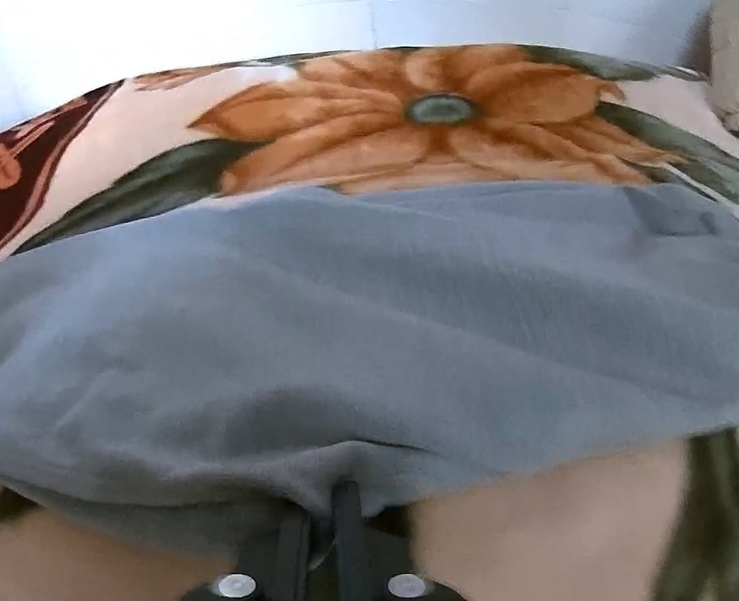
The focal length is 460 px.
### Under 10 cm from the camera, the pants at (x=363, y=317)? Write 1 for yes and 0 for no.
0

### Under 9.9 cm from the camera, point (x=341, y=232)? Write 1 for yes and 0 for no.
0

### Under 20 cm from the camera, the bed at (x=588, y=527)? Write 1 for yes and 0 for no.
1

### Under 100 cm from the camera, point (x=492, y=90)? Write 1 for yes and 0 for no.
1

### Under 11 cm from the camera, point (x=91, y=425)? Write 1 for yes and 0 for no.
0

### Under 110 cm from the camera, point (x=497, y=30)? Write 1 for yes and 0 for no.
1

